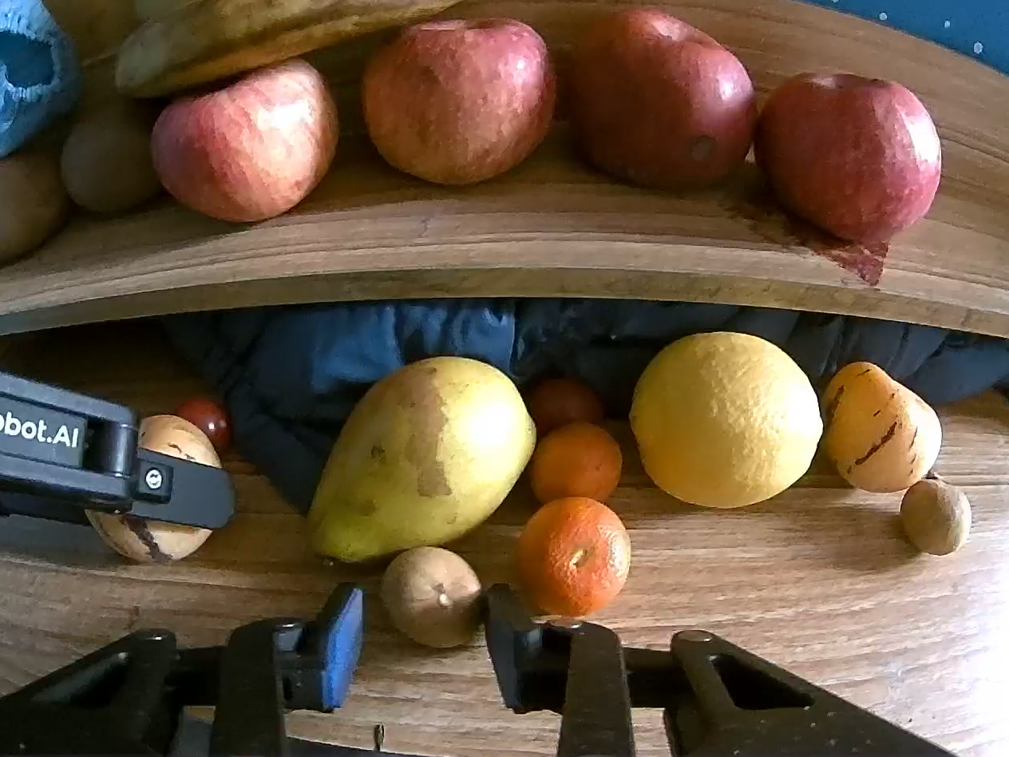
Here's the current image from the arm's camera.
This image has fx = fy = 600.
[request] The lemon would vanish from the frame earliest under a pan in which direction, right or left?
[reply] left
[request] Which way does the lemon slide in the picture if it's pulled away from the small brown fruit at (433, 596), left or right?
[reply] right
